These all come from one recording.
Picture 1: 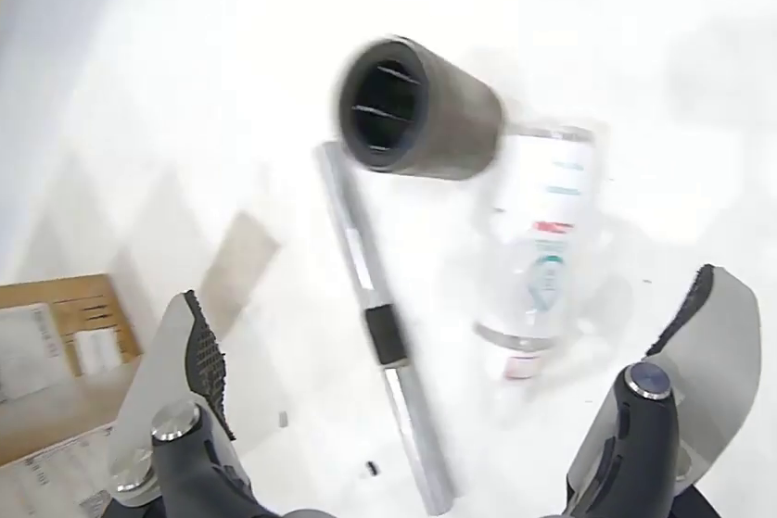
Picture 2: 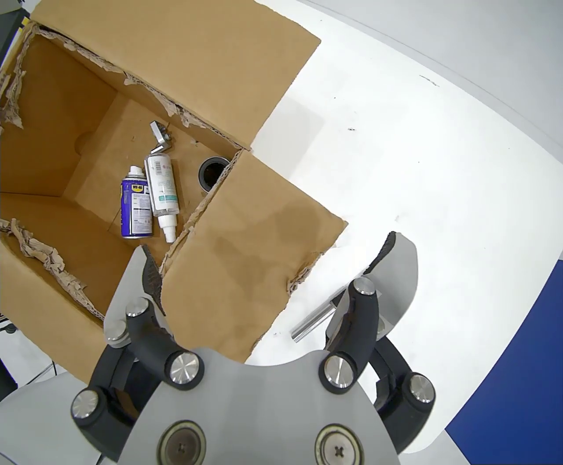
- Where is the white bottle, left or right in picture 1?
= right
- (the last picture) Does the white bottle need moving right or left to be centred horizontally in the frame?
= right
